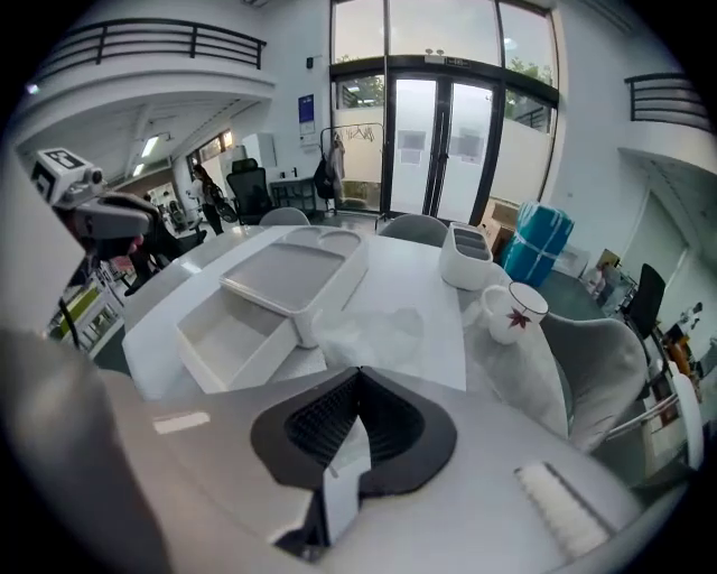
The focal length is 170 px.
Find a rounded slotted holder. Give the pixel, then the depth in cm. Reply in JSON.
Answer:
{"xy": [467, 259], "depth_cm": 30.8}

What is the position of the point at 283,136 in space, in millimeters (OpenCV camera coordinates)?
(-1315, -2519, 2170)

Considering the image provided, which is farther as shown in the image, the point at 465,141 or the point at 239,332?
the point at 465,141

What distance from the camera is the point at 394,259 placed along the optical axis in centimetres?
44.0

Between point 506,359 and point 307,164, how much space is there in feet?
10.67

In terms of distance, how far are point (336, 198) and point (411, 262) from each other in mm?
2978

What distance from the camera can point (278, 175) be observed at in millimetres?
2598

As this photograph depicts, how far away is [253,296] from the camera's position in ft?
0.70

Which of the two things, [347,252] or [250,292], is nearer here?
[250,292]

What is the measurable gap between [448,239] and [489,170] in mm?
2585

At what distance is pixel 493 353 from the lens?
21.9cm

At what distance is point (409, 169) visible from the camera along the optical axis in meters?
2.24

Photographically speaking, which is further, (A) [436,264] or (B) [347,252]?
(A) [436,264]

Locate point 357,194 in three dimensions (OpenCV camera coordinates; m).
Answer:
(-0.060, -1.572, 2.749)

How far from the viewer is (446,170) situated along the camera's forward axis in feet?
6.72

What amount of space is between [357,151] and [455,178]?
5.093ft

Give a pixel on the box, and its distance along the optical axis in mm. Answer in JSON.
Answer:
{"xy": [285, 276], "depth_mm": 245}

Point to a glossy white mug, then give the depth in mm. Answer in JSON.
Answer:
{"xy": [510, 312], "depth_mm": 212}

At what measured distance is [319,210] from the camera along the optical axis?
2873 mm

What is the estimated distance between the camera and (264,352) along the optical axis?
0.17 meters
